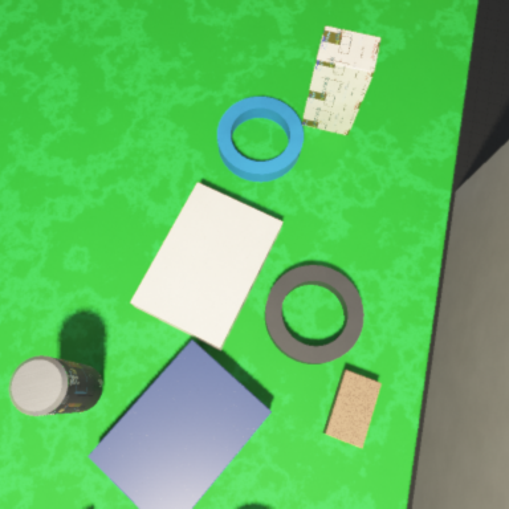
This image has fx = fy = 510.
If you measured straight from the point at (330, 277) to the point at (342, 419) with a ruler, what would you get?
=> Around 158 mm.
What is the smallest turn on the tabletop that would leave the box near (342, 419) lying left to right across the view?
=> Around 70 degrees.
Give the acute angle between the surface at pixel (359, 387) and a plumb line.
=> Around 90 degrees.
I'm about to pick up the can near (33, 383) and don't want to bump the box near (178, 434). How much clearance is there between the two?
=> Around 37 mm.
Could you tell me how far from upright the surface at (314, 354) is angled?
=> Around 90 degrees.
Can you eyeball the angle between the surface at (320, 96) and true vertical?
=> Around 0 degrees.
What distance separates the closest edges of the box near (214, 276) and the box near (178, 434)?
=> Around 6 mm.
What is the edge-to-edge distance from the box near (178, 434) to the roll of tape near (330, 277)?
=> Around 59 mm.
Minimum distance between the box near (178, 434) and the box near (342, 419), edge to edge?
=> Around 63 mm.
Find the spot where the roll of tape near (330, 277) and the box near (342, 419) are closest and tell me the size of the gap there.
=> Around 15 mm.
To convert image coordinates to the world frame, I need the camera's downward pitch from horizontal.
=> Around 74 degrees.
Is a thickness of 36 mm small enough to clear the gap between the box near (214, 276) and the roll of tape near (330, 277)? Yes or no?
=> No.
